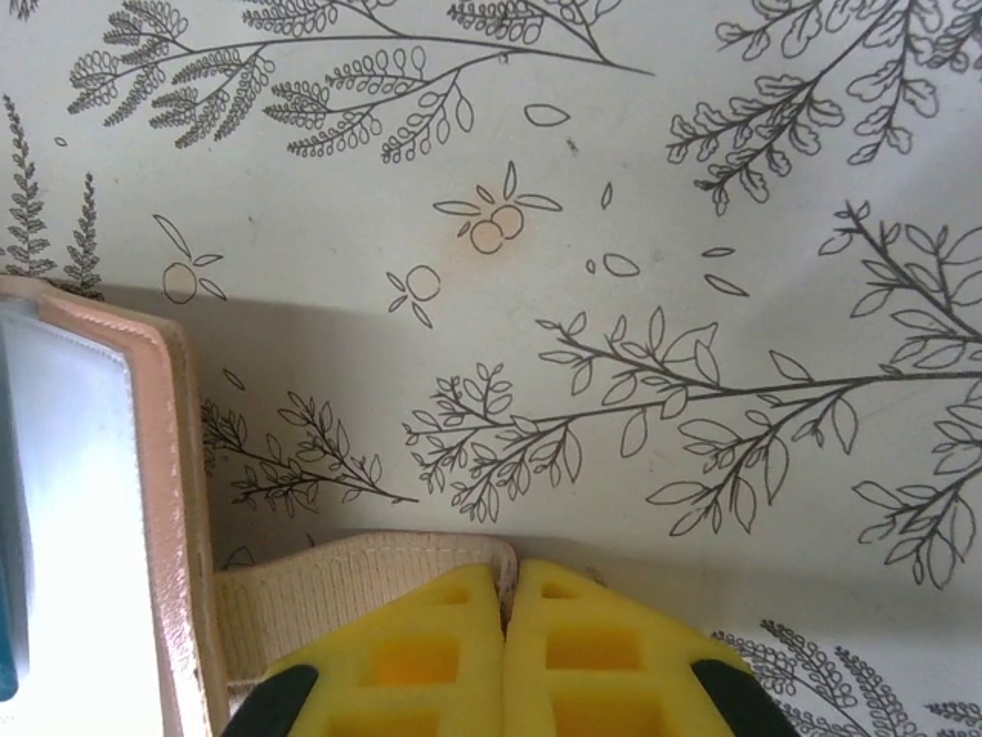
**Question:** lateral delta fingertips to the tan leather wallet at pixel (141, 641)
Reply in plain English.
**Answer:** Measured left/right from the fingertips, the tan leather wallet at pixel (141, 641) sits 0.060 m left.

